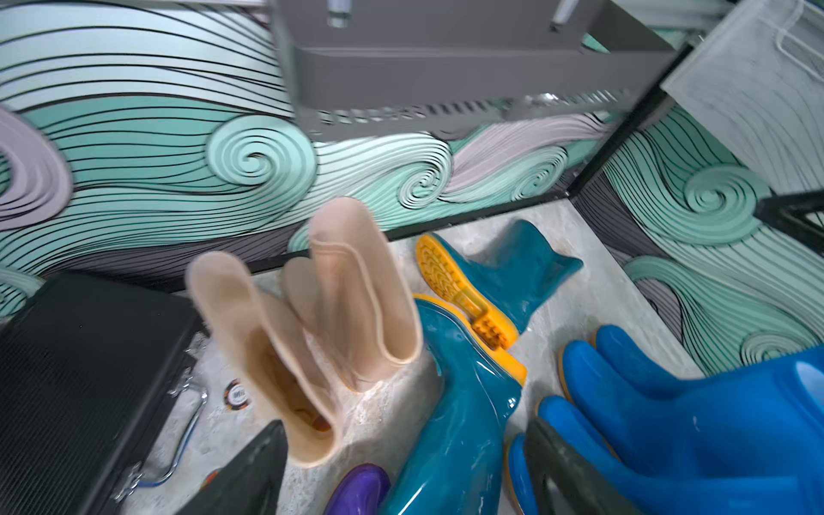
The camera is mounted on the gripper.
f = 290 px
(1) If the robot visits the blue boot near (499, 288) first and then the beige boot near (213, 277), which way does it travel between them, right or left?
A: right B: left
Solution: B
(2) Switching this landscape shot to portrait by rotating it 90 degrees to the right, is the blue boot near (499, 288) below or above the beige boot near (213, 277)?
A: above B: below
Solution: B
